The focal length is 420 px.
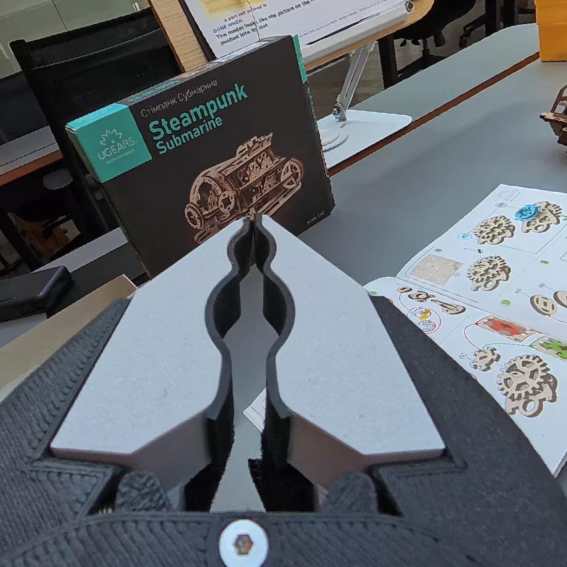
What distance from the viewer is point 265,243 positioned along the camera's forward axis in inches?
4.72

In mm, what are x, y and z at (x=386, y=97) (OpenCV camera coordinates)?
(168, -308, 680)

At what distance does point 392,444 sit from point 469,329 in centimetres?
20.3

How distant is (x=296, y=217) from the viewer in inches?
15.79

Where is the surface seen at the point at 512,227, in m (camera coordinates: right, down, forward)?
(0.177, -0.044, 0.333)

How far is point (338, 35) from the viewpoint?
0.434m

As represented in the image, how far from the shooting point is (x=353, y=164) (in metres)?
0.511

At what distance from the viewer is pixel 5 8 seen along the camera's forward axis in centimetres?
314.0

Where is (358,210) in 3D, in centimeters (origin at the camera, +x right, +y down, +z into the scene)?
(7.4, -7.4, 41.9)

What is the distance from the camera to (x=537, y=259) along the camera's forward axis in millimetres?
298

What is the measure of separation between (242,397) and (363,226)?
7.96 inches

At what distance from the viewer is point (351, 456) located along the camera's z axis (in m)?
0.067

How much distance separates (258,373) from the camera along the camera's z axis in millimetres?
286

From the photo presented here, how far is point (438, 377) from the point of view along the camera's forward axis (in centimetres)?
8.0

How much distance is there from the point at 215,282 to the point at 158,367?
0.028 m
